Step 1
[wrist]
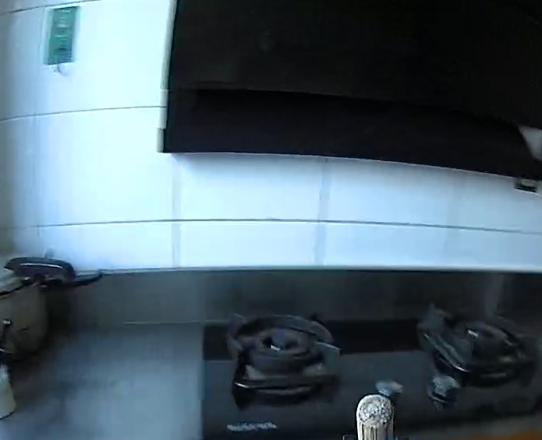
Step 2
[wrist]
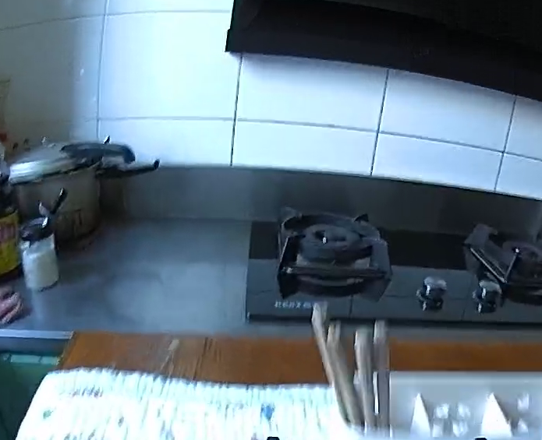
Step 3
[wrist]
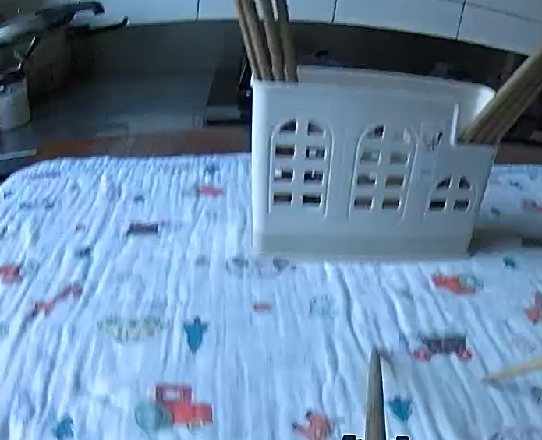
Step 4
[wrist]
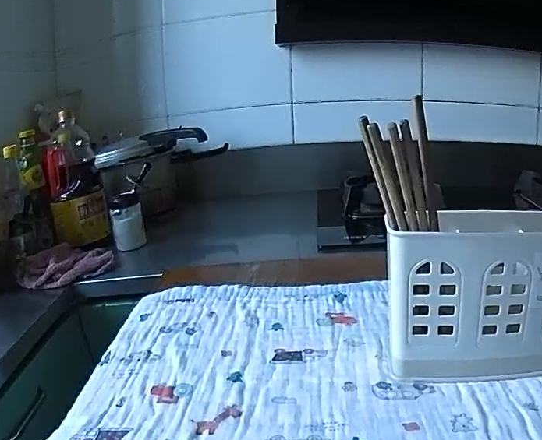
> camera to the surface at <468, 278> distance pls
36.5 centimeters
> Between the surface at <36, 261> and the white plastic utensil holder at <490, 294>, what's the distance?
77.2 centimeters
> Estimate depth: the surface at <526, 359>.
37.7 centimeters
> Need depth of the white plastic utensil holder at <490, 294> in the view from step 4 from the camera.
36.6 centimeters
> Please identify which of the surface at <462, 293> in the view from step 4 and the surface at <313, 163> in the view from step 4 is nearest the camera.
The surface at <462, 293> in the view from step 4
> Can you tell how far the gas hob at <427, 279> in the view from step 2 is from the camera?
79.3 centimeters
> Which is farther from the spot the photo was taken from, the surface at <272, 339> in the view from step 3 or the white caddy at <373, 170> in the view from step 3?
The white caddy at <373, 170> in the view from step 3
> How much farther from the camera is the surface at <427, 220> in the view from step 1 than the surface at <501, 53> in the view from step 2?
14.7 centimeters
